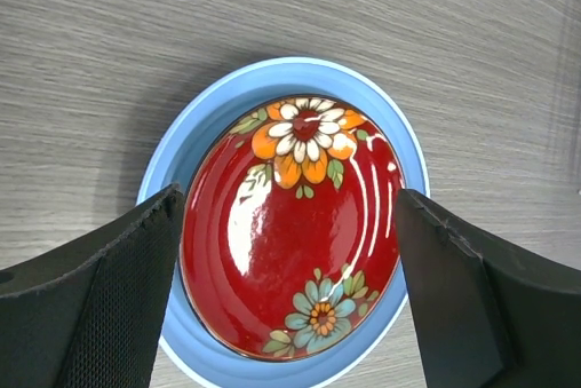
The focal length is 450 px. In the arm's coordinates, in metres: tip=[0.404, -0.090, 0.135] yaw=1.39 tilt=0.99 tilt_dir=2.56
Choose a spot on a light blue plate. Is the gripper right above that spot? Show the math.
Light blue plate: pixel (224, 372)
Where the gripper would land: (199, 176)
Gap right in the picture ≈ 0.015 m
Gap up in the picture ≈ -0.107 m
Picture right, in the arm's axes = (cos(yaw), sin(yaw)) = (cos(1.39), sin(1.39)) = (0.180, 0.984)
Picture up, in the arm's axes = (-sin(yaw), cos(yaw)) = (-0.984, 0.180)
Move = gap right × picture right + gap up × picture up = 0.015 × (0.180, 0.984) + (-0.107) × (-0.984, 0.180) = (0.108, -0.005) m
Target = tip + move = (0.404, -0.090) + (0.108, -0.005) = (0.512, -0.095) m
Length of the move = √(0.108² + (-0.005)²) = 0.108 m
Lined up (within 0.02 m)? 0.108 ≥ 0.02, so no
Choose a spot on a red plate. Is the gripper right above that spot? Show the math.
Red plate: pixel (291, 250)
Where the gripper would land: (199, 176)
Gap right in the picture ≈ 0.061 m
Gap up in the picture ≈ -0.048 m
Picture right, in the arm's axes = (cos(yaw), sin(yaw)) = (cos(1.39), sin(1.39)) = (0.180, 0.984)
Picture up, in the arm's axes = (-sin(yaw), cos(yaw)) = (-0.984, 0.180)
Move = gap right × picture right + gap up × picture up = 0.061 × (0.180, 0.984) + (-0.048) × (-0.984, 0.180) = (0.058, 0.051) m
Target = tip + move = (0.404, -0.090) + (0.058, 0.051) = (0.462, -0.039) m
Length of the move = √(0.058² + 0.051²) = 0.077 m
Lined up (within 0.02 m)? 0.077 ≥ 0.02, so no
